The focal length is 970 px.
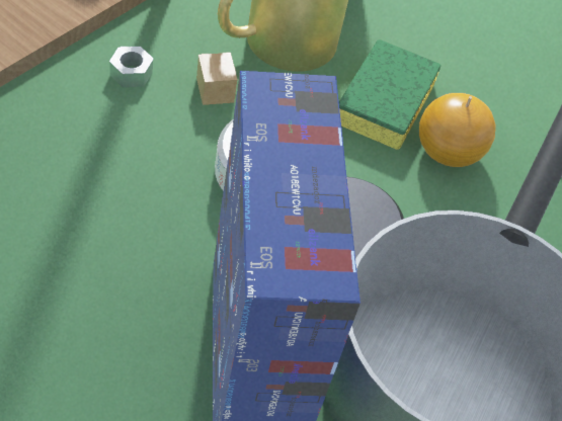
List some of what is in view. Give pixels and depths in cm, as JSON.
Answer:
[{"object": "nut", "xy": [131, 74], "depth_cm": 81.7}, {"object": "pot", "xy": [475, 329], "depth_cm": 72.1}, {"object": "mug", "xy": [293, 11], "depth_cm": 81.4}, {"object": "sponge", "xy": [388, 93], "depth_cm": 82.9}]

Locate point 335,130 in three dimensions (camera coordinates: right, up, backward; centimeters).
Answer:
(3.1, 4.5, -54.6)

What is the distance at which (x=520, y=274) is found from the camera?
0.691m

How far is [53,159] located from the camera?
77.0 centimetres

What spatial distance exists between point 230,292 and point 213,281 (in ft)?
0.517

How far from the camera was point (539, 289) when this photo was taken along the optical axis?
686 millimetres

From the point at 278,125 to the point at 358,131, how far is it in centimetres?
29.2

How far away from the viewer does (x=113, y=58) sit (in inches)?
32.43

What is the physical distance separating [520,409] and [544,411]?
1.7 cm

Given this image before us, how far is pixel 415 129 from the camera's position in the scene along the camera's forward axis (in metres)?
0.843

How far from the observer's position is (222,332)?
60.6 cm

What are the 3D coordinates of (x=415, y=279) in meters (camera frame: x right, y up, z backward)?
(0.100, -0.051, -0.724)

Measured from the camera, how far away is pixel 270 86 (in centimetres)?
56.0

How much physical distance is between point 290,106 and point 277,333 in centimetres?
13.4

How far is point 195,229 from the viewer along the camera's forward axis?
747 mm
